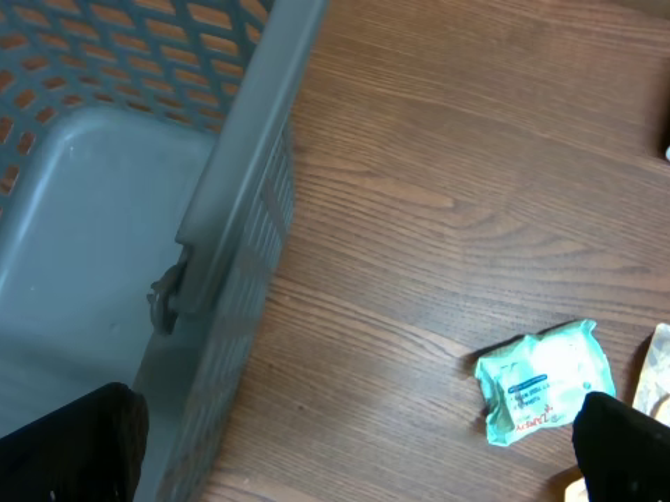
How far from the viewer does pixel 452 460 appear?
37.4 cm

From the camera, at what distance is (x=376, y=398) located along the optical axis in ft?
1.27

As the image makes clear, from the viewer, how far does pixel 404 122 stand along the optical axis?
0.43 metres

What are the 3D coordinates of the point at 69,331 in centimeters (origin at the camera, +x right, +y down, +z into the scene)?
(-22.0, 6.7, 38.4)

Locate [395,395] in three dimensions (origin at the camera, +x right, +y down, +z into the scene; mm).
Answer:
(52, 124, 385)

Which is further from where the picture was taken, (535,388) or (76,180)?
(76,180)

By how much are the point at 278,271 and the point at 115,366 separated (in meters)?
0.15

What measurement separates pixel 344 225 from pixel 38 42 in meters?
0.27

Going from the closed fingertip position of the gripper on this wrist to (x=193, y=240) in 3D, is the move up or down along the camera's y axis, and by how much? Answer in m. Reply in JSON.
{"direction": "up", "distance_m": 0.038}

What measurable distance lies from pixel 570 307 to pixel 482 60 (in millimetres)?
249

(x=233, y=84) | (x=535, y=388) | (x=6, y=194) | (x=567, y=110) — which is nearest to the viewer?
(x=233, y=84)

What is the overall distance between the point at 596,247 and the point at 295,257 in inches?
10.74

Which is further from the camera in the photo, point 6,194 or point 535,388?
point 6,194

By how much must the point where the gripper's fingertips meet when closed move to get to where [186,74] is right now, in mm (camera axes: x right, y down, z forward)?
(-107, -157, 226)

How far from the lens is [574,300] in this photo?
39.1cm

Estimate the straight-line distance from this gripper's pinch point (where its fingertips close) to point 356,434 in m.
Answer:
0.31

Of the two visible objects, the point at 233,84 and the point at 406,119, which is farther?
the point at 406,119

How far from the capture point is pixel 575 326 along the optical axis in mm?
368

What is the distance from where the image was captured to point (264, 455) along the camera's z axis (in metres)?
0.38

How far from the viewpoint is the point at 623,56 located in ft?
1.41

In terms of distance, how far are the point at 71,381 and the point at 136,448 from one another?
331mm

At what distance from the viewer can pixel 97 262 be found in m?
0.39

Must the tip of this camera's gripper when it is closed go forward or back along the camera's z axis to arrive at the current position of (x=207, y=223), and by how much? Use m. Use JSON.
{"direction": "forward", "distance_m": 0.065}

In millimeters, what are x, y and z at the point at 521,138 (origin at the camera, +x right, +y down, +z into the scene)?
(176, -106, 420)

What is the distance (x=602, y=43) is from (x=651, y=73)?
55 millimetres

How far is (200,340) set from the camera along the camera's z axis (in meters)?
0.16

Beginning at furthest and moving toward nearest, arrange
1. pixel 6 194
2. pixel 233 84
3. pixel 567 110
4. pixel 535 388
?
pixel 567 110
pixel 6 194
pixel 535 388
pixel 233 84
